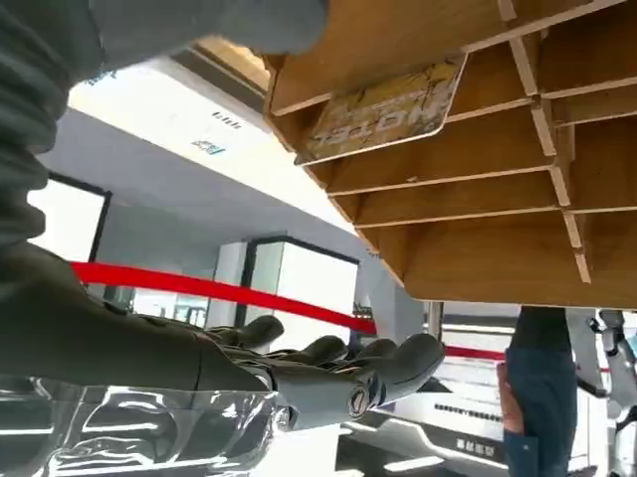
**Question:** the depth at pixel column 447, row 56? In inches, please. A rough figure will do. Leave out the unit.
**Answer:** 5

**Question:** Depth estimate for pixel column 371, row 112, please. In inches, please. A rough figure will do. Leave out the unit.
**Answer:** 6

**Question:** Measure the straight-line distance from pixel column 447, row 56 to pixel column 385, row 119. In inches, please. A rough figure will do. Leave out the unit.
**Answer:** 1

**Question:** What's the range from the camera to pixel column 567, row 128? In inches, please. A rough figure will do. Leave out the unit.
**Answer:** 6

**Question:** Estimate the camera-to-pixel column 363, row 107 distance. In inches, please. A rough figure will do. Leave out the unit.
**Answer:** 6

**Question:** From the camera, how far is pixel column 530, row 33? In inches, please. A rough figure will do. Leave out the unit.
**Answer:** 5

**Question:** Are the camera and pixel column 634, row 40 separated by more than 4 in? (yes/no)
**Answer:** Yes.

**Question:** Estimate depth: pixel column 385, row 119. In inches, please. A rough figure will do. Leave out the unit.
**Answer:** 5

